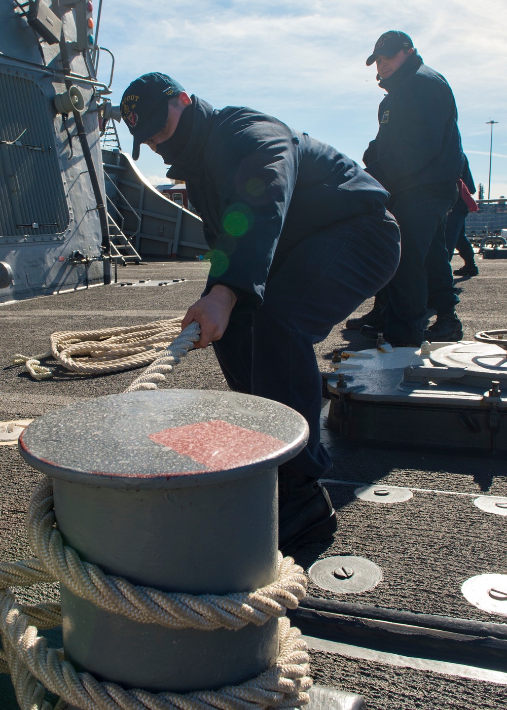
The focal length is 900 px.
Does the jacket sleeve at (250, 201) measure wider than 0.1 m across?

yes

Give me the depth of the navy blue trousers at (306, 319). I need it in metres.

Roughly 2.58 m.

Estimate the camera's range to the dark baseball cap at (148, 106). I need it in metres.

Looks like 2.67 m.

